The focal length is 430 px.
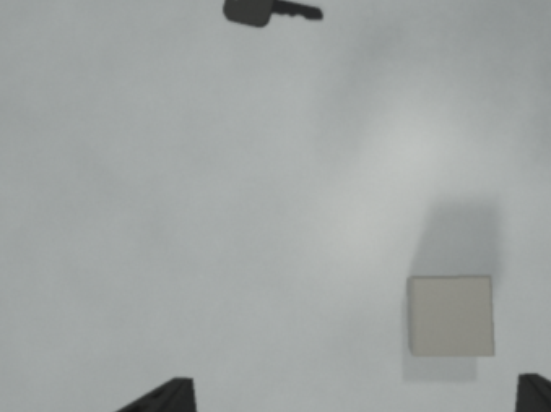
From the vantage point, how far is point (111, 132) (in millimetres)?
269

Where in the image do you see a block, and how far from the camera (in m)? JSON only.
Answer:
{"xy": [451, 315], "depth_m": 0.171}

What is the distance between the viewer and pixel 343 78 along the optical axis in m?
0.24

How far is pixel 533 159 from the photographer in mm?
208

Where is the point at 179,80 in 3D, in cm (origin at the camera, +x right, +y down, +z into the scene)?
(-5.1, -7.0, 26.6)

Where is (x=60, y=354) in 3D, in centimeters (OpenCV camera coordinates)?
(-11.3, 8.2, 25.0)

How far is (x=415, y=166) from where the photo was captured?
22.3cm

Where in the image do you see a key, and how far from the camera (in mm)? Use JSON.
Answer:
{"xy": [260, 2], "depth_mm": 259}

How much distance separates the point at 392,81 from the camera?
0.771 ft

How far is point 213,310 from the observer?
234 millimetres

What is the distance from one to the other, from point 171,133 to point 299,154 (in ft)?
0.24

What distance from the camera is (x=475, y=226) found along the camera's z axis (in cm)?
20.8

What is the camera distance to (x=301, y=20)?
25.5 cm
